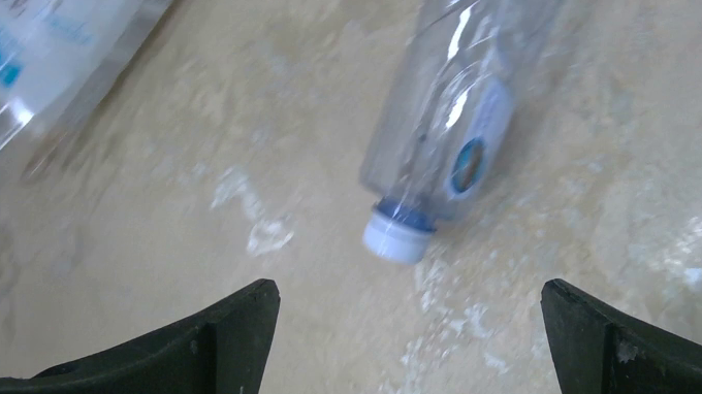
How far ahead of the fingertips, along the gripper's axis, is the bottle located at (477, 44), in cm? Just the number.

13.7

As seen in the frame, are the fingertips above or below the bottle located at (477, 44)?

below

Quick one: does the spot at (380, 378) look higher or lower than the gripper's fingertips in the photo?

lower

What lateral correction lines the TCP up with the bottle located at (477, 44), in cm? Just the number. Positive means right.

+3.4

